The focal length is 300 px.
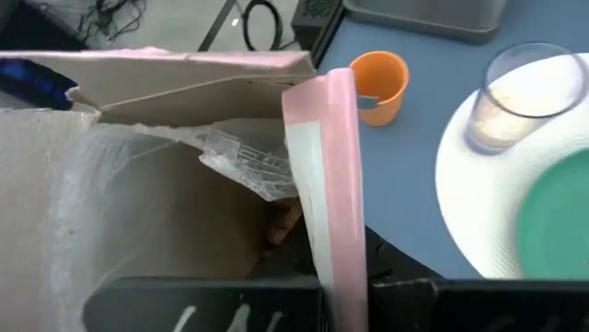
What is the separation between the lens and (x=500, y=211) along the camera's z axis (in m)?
0.398

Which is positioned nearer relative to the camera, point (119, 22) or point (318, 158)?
point (318, 158)

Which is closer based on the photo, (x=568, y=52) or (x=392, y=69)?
(x=568, y=52)

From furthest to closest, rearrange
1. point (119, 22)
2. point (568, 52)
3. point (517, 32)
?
point (119, 22), point (517, 32), point (568, 52)

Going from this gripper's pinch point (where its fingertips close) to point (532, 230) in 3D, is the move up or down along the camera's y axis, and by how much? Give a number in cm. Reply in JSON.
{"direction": "down", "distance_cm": 5.7}

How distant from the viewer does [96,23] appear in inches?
84.68

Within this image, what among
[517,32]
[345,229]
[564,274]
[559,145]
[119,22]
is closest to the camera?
[345,229]

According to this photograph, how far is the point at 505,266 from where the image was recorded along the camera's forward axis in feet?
1.241

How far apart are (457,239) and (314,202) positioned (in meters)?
0.412

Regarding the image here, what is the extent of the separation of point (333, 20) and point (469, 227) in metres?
0.412

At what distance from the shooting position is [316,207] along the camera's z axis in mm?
63

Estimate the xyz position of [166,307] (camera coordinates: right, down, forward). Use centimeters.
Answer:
(-1.6, 1.7, 3.5)

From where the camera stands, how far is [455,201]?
1.368 feet

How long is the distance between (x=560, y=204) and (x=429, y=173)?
158 millimetres

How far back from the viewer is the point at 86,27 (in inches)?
85.15

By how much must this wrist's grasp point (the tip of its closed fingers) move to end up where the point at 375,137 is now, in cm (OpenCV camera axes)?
(11.4, -6.8, 36.5)

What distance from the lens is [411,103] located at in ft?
1.554

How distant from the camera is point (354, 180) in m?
0.060

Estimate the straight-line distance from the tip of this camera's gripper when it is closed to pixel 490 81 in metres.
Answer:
0.324

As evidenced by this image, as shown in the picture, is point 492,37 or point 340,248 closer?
point 340,248

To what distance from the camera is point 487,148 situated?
391 millimetres

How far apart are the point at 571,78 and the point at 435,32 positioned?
0.236 meters

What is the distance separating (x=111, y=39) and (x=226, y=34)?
0.919 meters

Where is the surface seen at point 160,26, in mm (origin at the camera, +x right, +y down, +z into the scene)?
(-916, -956, 1984)

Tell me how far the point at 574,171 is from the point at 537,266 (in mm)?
134

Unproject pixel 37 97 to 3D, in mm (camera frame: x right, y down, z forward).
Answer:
(-1617, -445, 1835)

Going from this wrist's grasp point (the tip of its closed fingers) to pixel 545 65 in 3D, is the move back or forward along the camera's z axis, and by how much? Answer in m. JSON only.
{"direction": "forward", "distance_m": 0.200}
